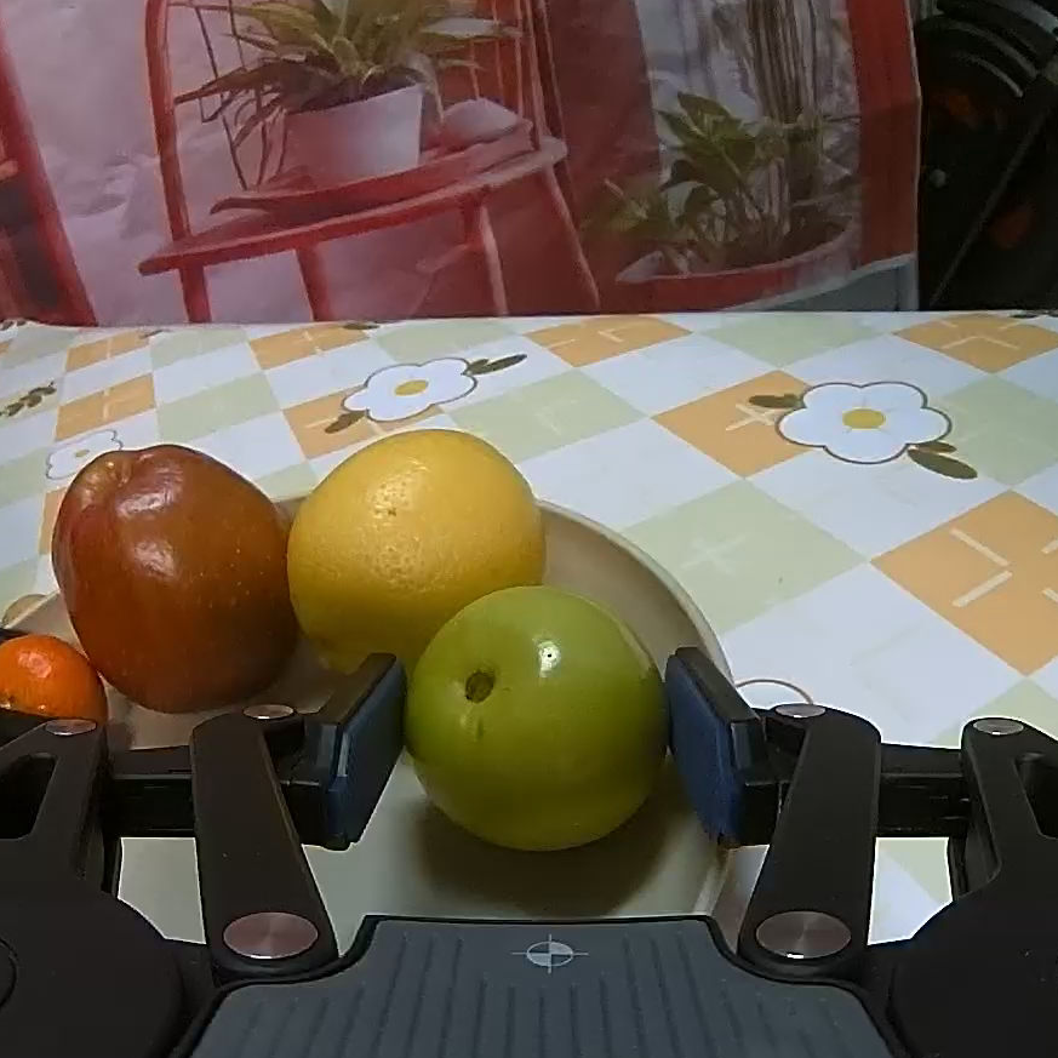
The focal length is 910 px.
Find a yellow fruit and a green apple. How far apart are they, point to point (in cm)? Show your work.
Yellow fruit: pixel (422, 521), depth ≈ 17.7 cm
Green apple: pixel (536, 713), depth ≈ 12.1 cm
Difference across the image ≈ 3.2 cm
Depth difference = 17.7 − 12.1 = 5.6 cm
Straight-line distance = √(difference across the image² + depth difference²) = √(3.2² + 5.6²) = 6.4 cm
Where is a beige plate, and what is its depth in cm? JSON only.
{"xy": [415, 865], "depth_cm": 15.8}
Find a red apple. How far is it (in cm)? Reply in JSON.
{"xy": [166, 549], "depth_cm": 18.3}
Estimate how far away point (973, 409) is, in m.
0.27
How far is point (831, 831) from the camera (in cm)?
7.2
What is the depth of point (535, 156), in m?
0.93
